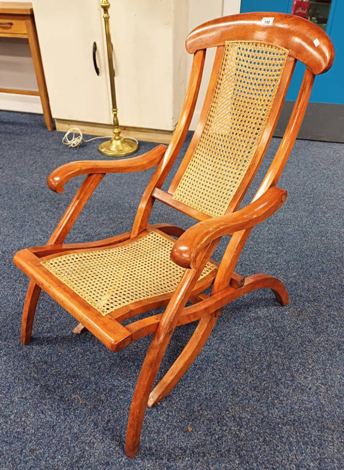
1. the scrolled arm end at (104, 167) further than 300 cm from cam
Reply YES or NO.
NO
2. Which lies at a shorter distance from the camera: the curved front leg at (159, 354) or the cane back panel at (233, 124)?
Going with the curved front leg.
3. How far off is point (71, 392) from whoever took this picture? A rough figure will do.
Around 160 cm.
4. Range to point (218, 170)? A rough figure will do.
The depth is 171 cm.
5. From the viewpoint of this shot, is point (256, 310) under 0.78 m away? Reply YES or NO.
NO
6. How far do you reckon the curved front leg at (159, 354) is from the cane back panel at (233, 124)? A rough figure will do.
Estimated: 64 cm.
